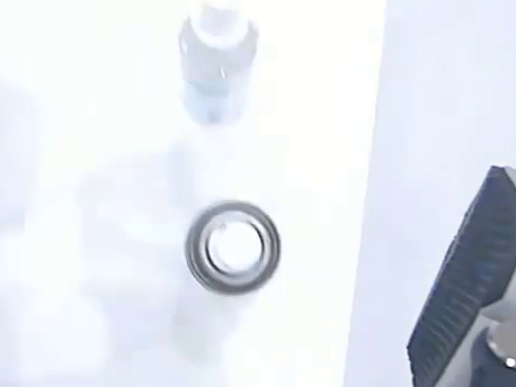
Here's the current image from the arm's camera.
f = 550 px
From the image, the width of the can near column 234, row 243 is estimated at 2 inches.
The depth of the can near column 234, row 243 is 13 inches.
